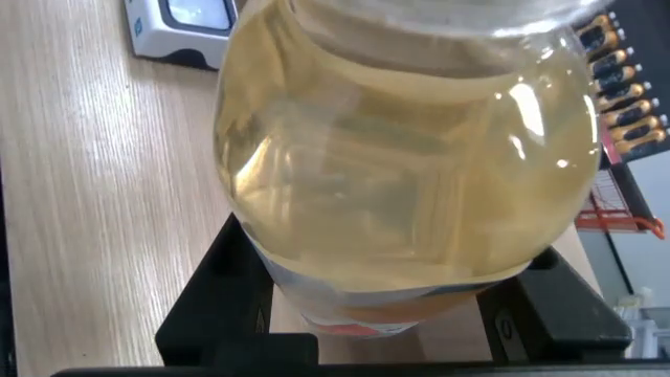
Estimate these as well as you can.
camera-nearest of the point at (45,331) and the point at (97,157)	the point at (45,331)
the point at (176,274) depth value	35.8 centimeters
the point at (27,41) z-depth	32.9 centimeters
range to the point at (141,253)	34.2 centimeters
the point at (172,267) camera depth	35.7 centimeters
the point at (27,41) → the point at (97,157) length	12.7 centimeters
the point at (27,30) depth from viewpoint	33.1 centimeters
